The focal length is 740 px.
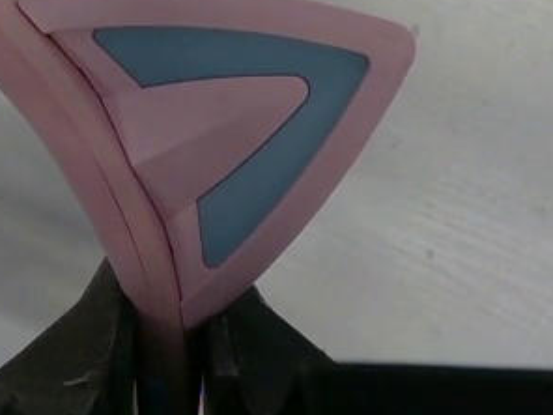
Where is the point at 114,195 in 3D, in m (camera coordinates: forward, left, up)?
(0.097, 0.022, 0.002)

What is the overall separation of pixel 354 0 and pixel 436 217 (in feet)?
0.26

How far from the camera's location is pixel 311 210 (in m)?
0.10

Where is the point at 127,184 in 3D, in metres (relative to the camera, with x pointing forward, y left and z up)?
(0.098, 0.020, 0.003)

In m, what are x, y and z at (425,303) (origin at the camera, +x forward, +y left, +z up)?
(0.276, -0.052, -0.034)

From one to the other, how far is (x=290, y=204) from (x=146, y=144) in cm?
2.2

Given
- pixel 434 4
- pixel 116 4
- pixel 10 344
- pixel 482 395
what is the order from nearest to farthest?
pixel 482 395 → pixel 116 4 → pixel 434 4 → pixel 10 344

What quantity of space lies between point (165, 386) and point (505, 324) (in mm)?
193

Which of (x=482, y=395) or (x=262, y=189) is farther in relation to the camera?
(x=262, y=189)

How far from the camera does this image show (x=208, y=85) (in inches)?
3.85

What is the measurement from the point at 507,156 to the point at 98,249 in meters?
0.15

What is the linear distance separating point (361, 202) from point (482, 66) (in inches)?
2.40

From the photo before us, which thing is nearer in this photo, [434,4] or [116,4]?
[116,4]

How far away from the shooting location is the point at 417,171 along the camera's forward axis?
0.853 feet

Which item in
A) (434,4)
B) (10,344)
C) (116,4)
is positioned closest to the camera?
(116,4)

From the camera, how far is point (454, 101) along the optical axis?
0.25 m

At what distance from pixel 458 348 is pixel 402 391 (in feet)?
0.84

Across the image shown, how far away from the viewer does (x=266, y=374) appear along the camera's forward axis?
0.09 m

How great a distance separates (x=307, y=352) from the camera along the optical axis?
94 mm

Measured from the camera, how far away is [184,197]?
10.2 cm

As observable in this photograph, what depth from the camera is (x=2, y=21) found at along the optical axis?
0.09 metres

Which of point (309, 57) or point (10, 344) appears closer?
point (309, 57)

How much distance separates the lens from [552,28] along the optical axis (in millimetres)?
242
